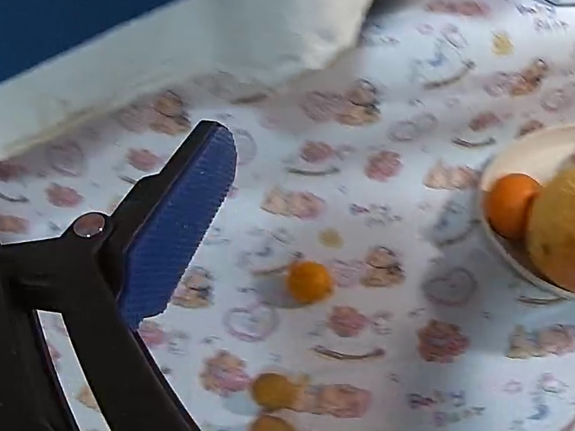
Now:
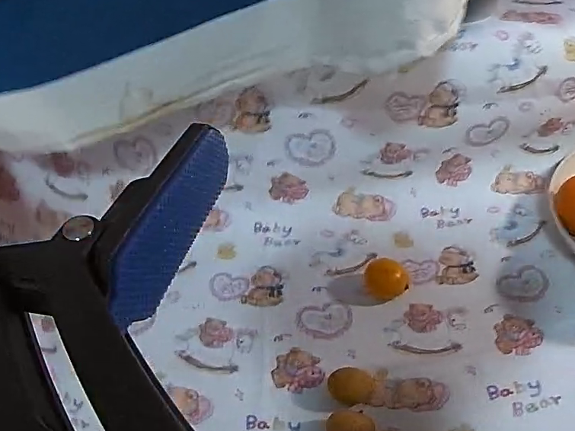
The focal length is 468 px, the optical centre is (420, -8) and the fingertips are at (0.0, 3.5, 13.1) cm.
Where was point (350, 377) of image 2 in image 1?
[274, 382]
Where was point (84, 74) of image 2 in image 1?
[4, 85]
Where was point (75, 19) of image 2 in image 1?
out of view
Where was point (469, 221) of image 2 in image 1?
[399, 219]
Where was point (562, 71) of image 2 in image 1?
[490, 65]
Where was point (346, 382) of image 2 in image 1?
[270, 387]
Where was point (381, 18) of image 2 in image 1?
[262, 31]
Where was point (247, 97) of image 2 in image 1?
[165, 100]
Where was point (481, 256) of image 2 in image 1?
[409, 256]
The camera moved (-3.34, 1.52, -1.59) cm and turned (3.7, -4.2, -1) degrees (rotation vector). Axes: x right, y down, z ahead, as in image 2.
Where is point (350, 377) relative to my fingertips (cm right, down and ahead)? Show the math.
In image 1: (274, 382)
Lens distortion: too large to triangulate
Depth by eye ≈ 18.1 cm
Right of the camera ≈ -3.7 cm
Down from the camera ≈ 20.1 cm
From the fingertips = (right, down, depth) - fingertips = (-3.7, 20.1, 18.1) - (0.0, 3.5, 13.1) = (-3.7, 16.6, 5.0) cm
Between the fingers? no
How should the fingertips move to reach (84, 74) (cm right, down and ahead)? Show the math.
In image 1: (4, 85)
Lens distortion: too large to triangulate
Depth by eye ≈ 22.0 cm
Right of the camera ≈ -19.8 cm
Down from the camera ≈ 4.8 cm
From the fingertips = (right, down, depth) - fingertips = (-19.8, 4.8, 22.0) - (0.0, 3.5, 13.1) = (-19.8, 1.3, 8.9) cm
Between the fingers? no
